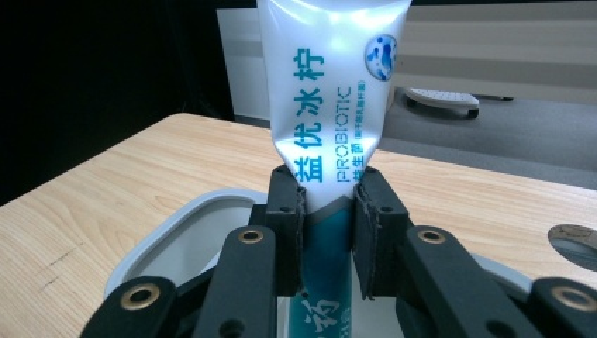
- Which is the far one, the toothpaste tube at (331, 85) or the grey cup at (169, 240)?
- the grey cup
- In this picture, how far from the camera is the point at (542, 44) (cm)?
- 96.7 centimetres
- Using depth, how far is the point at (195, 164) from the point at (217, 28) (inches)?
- 42.6 inches
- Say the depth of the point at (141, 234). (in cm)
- 29.0 centimetres
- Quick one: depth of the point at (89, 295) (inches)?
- 9.5 inches
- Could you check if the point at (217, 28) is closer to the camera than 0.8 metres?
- no
